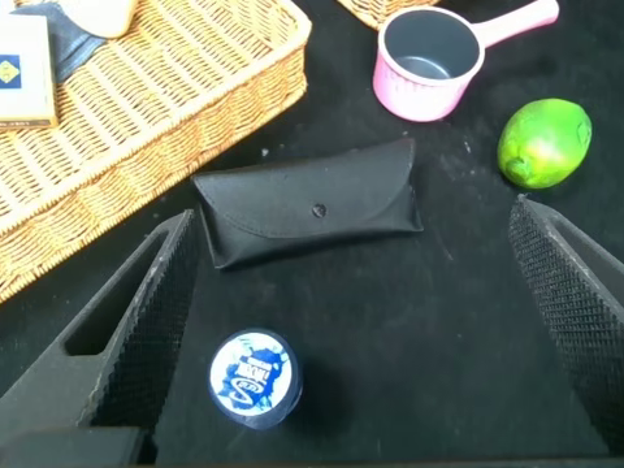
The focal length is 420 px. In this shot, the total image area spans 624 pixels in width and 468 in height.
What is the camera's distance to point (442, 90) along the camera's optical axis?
1.102 feet

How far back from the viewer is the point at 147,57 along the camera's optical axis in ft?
1.266

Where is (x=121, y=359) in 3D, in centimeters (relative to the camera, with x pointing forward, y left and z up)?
(7.4, 3.3, -2.2)

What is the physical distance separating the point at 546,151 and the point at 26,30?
0.430 meters

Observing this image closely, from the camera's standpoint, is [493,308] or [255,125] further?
[255,125]

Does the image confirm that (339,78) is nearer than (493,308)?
No

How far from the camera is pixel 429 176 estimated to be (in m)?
0.355

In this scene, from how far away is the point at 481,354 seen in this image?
0.296 metres

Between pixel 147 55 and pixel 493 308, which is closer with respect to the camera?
pixel 493 308

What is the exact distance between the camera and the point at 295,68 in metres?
0.345

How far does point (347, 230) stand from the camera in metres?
0.310

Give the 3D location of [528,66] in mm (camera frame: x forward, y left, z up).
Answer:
(411, -216, 167)

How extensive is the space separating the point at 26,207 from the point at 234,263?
134 mm

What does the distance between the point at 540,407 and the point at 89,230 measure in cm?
34.4

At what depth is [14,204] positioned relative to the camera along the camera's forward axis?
32.5 cm

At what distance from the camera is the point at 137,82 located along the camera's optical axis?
37.4cm

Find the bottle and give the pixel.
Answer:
(254,378)

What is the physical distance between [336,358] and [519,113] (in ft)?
0.779
